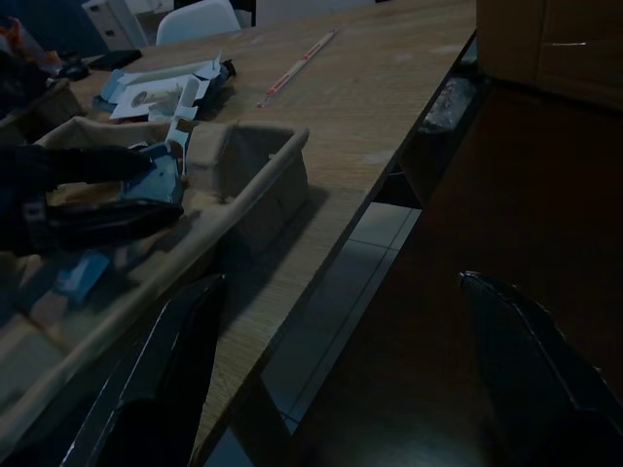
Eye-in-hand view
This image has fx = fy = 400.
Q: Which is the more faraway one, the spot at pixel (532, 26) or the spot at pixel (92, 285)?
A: The spot at pixel (532, 26).
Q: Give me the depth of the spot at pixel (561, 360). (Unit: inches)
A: 3 inches.
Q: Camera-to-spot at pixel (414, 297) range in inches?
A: 8 inches.
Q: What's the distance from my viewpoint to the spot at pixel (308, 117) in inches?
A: 15 inches.
